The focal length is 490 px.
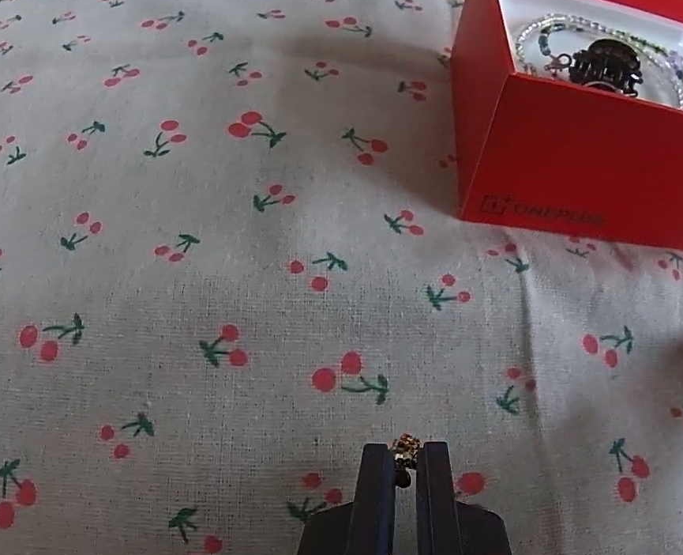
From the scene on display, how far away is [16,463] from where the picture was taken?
12.5 cm

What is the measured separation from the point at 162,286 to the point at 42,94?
10.9 centimetres

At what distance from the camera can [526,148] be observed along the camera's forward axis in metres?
0.153

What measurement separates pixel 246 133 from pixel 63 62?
0.097 metres

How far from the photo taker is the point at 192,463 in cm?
13.0

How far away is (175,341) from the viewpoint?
5.71 inches

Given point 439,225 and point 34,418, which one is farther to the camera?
point 439,225

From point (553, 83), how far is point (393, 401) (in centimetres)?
9.0

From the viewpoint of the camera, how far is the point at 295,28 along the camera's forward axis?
0.221m

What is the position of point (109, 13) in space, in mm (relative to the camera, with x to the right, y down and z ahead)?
(-108, -119, 230)

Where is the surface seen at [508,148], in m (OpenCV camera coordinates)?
(0.046, -0.036, 0.154)

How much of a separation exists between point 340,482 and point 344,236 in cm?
6.8

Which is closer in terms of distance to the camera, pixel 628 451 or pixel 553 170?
pixel 628 451

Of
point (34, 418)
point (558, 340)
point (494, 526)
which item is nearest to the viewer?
point (494, 526)

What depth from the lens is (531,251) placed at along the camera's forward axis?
0.554 ft

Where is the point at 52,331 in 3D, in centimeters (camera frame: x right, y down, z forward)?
(-7.9, 1.4, 14.4)

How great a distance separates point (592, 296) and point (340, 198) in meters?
0.081

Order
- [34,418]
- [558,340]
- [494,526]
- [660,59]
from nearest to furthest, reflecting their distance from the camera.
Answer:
[494,526] < [34,418] < [558,340] < [660,59]

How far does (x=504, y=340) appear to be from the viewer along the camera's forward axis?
15.2 cm

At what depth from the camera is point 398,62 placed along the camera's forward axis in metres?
0.216

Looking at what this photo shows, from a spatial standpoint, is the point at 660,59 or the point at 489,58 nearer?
the point at 489,58

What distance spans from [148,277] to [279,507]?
0.231 ft

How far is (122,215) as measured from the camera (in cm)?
16.5
